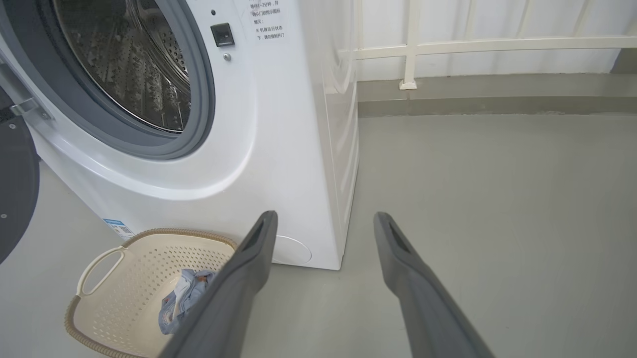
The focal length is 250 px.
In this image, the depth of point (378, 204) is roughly 654 millimetres.
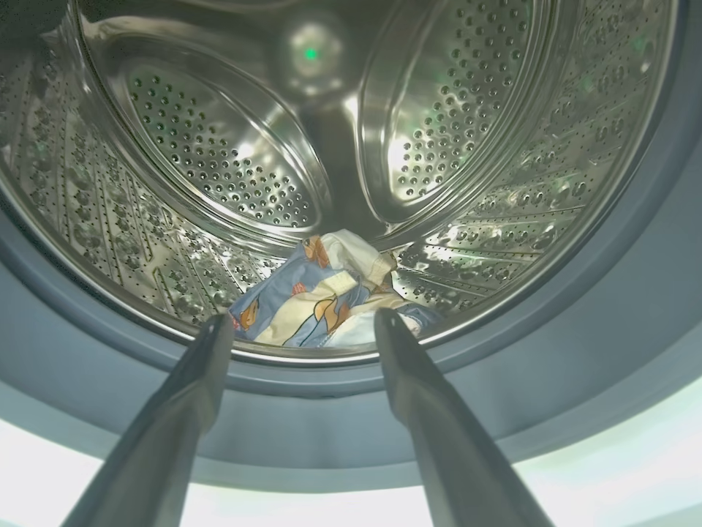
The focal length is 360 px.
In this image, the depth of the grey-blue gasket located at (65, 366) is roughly 170 millimetres.
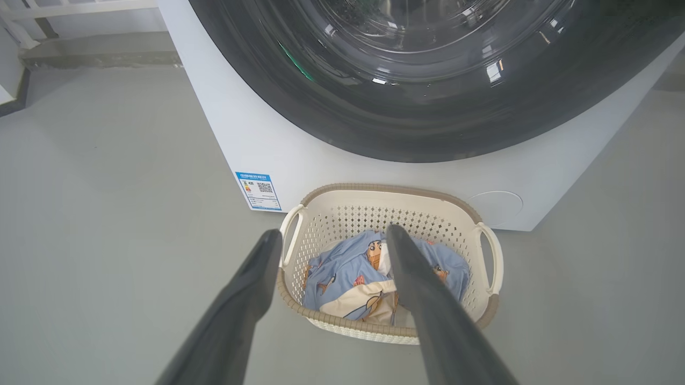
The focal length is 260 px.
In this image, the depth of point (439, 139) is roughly 325 millimetres.
